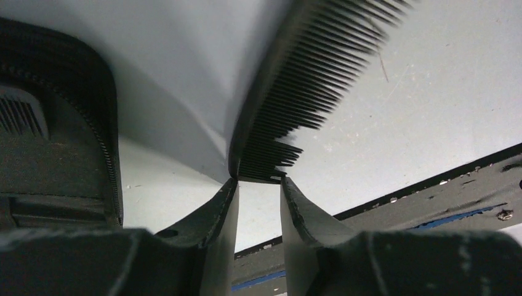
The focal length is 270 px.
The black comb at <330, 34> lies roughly 86 mm from the fingertips.
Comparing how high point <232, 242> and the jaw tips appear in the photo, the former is lower.
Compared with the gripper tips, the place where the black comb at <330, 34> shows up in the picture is higher.
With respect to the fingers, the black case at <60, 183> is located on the left.
